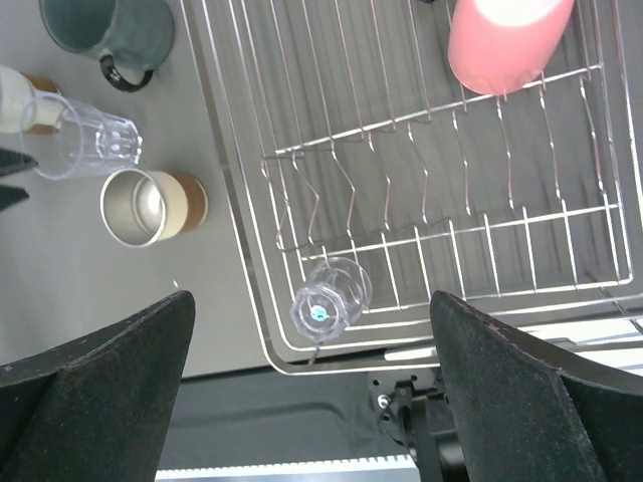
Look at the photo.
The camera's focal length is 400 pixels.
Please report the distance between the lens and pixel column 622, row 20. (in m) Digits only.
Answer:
0.308
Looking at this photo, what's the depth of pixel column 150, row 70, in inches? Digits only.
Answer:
16.5
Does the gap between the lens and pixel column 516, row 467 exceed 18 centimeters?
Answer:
no
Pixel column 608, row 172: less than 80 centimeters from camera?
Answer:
yes
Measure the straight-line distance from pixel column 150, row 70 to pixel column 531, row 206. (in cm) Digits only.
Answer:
40.8
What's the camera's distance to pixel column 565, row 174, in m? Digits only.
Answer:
0.336
